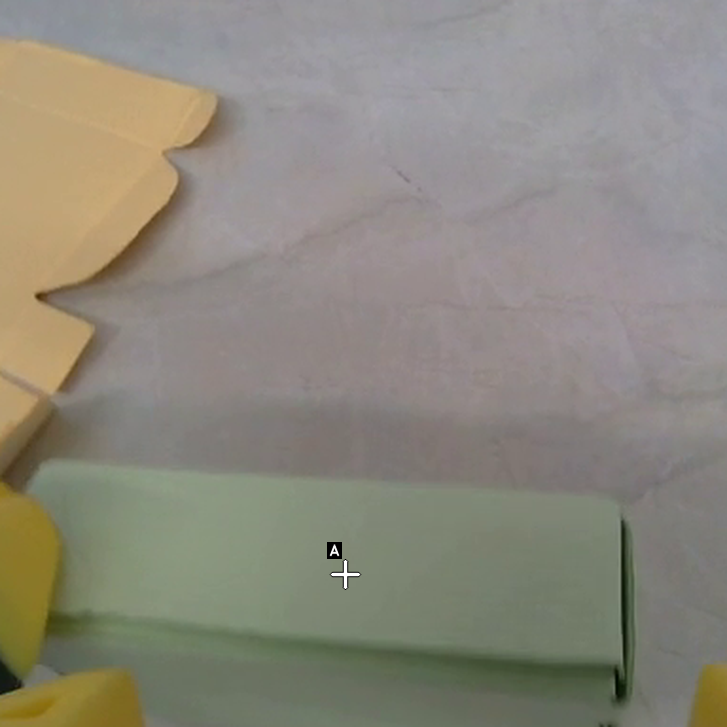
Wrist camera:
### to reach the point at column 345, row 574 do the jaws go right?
Nope.

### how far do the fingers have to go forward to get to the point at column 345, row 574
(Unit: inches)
Roughly 2.4 inches.

